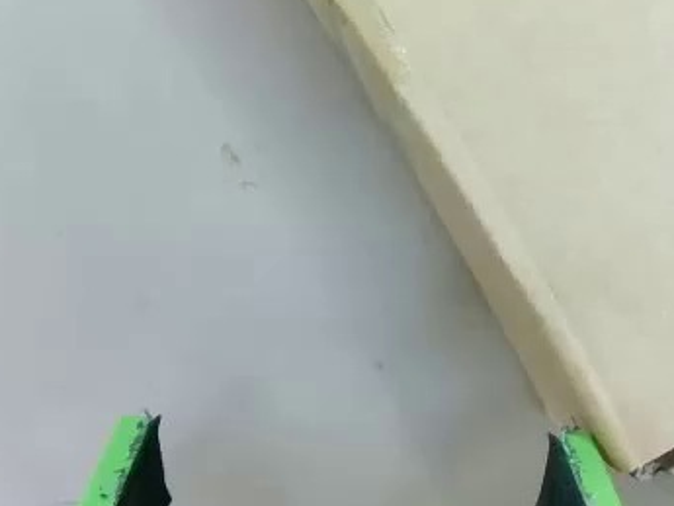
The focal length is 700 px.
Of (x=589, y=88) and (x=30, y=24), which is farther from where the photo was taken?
(x=30, y=24)

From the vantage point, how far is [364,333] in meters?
0.243

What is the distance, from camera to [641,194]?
0.141m

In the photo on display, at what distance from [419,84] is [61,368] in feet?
0.597

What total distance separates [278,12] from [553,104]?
15.3cm

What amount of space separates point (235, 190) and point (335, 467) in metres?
0.106

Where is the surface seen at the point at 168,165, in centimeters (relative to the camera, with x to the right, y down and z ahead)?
(-6.4, -3.4, 26.1)

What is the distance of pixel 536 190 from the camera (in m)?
0.143

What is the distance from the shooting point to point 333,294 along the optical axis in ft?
0.808

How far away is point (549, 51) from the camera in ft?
0.482

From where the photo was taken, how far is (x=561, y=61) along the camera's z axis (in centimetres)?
14.6

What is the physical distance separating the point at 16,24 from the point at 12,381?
15.6 cm

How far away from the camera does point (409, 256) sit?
24.5cm

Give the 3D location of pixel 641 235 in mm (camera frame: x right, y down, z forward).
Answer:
(65, -4, 140)

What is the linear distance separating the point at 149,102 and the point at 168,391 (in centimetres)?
11.2

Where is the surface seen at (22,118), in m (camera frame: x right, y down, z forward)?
(-0.132, -0.058, 0.274)

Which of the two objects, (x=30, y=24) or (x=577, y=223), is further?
(x=30, y=24)

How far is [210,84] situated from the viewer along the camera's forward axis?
0.264m

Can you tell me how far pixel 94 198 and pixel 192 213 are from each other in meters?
0.042

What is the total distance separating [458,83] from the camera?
0.484ft
